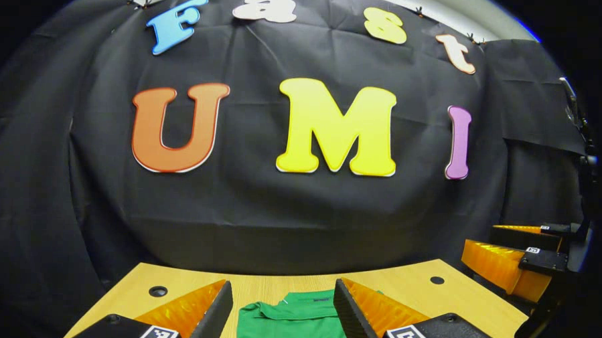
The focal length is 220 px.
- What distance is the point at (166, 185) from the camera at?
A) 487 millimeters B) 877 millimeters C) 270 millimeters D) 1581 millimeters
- A
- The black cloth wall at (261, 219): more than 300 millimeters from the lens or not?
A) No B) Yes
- B
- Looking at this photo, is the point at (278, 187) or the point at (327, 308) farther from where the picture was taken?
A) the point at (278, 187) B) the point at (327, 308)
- A
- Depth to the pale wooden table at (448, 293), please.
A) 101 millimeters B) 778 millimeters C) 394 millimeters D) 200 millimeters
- C
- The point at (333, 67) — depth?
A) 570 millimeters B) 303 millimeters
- A
